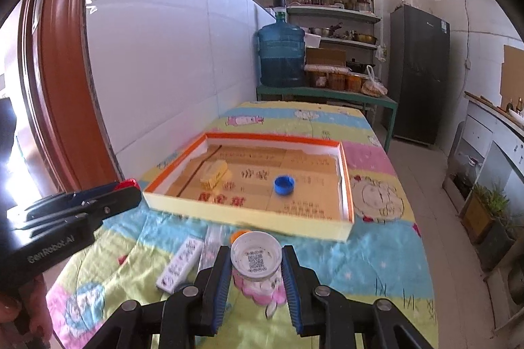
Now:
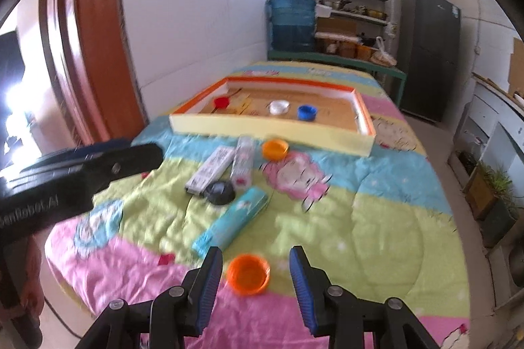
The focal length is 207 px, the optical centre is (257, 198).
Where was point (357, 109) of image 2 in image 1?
[341, 171]
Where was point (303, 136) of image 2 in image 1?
[275, 225]
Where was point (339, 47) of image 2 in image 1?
[329, 79]
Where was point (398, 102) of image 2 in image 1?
[390, 130]
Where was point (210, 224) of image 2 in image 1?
hidden
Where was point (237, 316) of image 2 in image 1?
out of view
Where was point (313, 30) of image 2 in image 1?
[302, 62]
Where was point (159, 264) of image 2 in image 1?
out of view
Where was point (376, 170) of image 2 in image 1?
[353, 258]
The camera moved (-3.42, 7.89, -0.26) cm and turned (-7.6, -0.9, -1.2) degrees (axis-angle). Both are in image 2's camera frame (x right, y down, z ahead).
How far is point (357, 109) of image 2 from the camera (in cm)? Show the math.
Same point in image 1: (341, 171)
Lens distortion: too large to triangulate
Depth by eye ≈ 32.5 cm
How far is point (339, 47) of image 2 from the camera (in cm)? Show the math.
Same point in image 1: (329, 79)
Lens distortion: too large to triangulate
Depth by eye ≈ 88.2 cm
